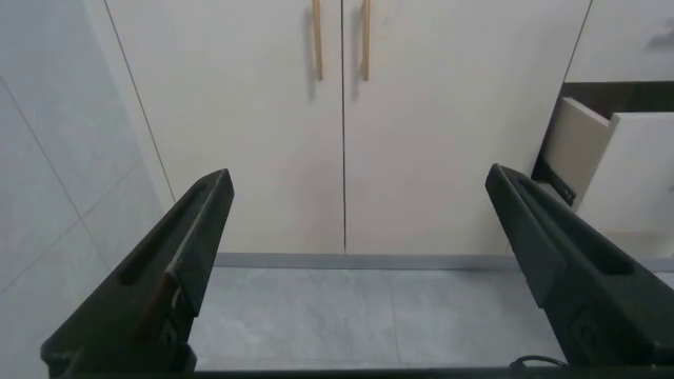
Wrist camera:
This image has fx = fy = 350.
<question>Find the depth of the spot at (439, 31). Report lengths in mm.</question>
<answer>Somewhere near 585 mm.</answer>
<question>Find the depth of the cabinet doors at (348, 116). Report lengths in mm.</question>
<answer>Somewhere near 683 mm.</answer>
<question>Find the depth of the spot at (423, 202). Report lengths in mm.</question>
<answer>Somewhere near 809 mm.</answer>
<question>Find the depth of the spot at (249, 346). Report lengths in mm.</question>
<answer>Somewhere near 850 mm.</answer>
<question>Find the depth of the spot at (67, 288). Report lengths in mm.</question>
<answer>Somewhere near 553 mm.</answer>
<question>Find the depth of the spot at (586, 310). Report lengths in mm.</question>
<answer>Somewhere near 78 mm.</answer>
